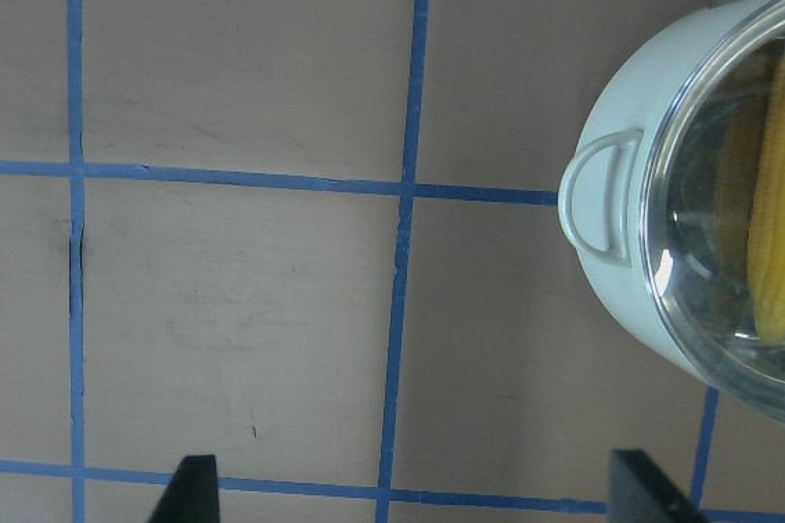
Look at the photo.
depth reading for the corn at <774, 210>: 0.379 m
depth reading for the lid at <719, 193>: 0.424 m
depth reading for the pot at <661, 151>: 0.318 m
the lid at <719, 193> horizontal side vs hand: right
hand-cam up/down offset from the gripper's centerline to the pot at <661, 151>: 0.083 m up
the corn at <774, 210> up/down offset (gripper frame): 0.050 m up
